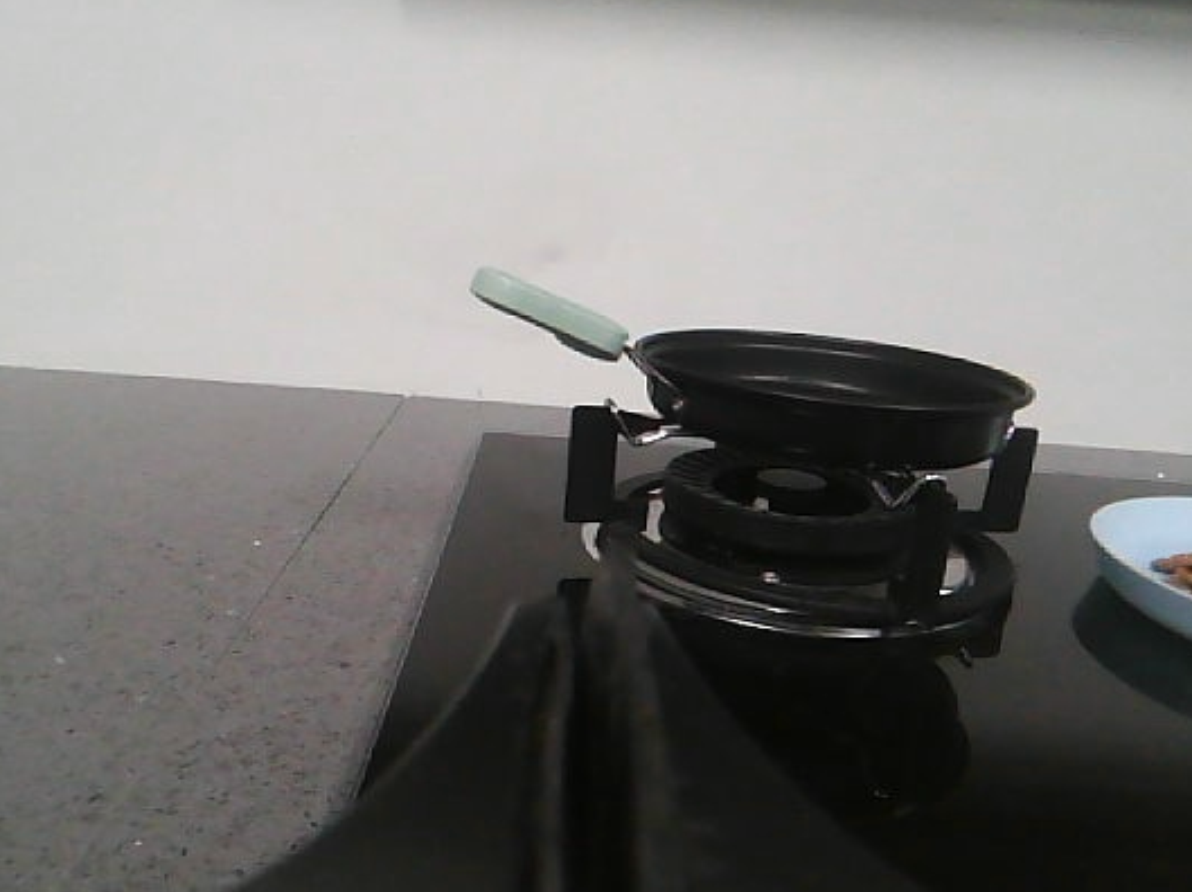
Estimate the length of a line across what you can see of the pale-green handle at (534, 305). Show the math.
True span: about 6.2 cm
Opposite edges: (474, 275), (623, 349)
Span in the image = sqrt((623 - 474)^2 + (349 - 275)^2) = 166 px
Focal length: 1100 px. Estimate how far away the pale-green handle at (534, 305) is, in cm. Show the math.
Depth = focal length * true span / span in the image = 1100 * 6.2 / 166 = 41.1 cm
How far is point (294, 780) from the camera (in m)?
0.302
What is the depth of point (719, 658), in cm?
38.3
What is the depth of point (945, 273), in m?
0.735
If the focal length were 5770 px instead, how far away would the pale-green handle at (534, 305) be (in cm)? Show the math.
Depth = focal length * true span / span in the image = 5770 * 6.2 / 166 = 215.5 cm
